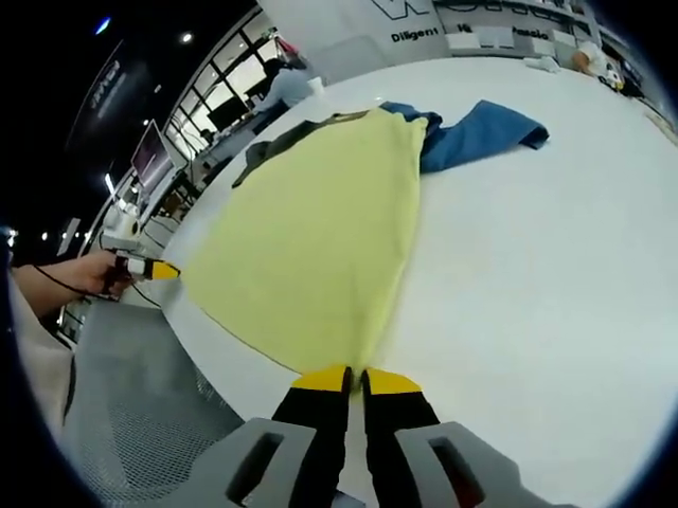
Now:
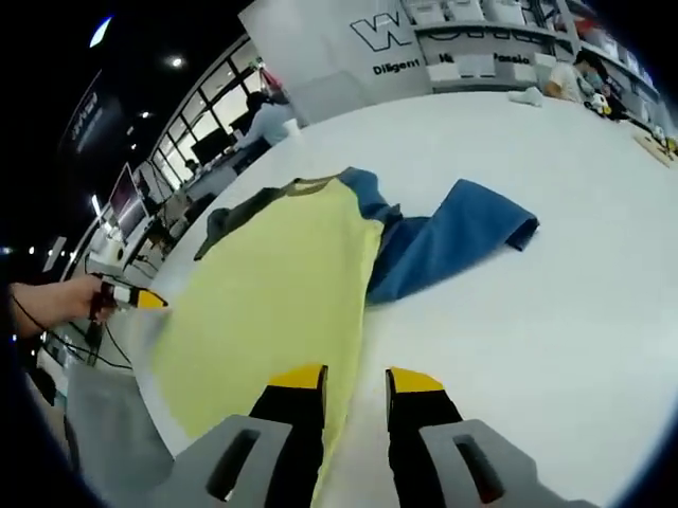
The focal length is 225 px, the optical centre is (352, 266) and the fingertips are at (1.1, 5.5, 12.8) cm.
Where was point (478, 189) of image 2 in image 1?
[498, 107]
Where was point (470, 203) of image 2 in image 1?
[493, 114]
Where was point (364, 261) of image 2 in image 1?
[415, 142]
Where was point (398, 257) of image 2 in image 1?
[441, 141]
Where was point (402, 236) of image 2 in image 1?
[439, 132]
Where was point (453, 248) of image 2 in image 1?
[482, 139]
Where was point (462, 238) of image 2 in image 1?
[488, 134]
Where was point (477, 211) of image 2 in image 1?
[498, 119]
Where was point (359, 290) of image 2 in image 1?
[412, 161]
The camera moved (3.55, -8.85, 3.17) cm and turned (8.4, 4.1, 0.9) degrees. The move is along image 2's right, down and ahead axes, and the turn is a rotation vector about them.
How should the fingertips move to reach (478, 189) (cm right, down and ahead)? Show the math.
Same point in image 1: (498, 107)
Lens distortion: too large to triangulate
Depth ≈ 17.2 cm
Right of the camera ≈ 11.4 cm
Down from the camera ≈ -7.0 cm
From the fingertips = (right, down, depth) − fingertips = (11.4, -7.0, 17.2) − (1.1, 5.5, 12.8) = (10.3, -12.5, 4.4) cm
If I closed now, would that point be between the fingertips? no
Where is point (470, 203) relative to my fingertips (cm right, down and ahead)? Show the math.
Same point in image 1: (493, 114)
Lens distortion: too large to triangulate
Depth ≈ 16.8 cm
Right of the camera ≈ 10.1 cm
Down from the camera ≈ -5.4 cm
From the fingertips = (right, down, depth) − fingertips = (10.1, -5.4, 16.8) − (1.1, 5.5, 12.8) = (9.0, -10.9, 4.0) cm
If I closed now, would that point be between the fingertips? no
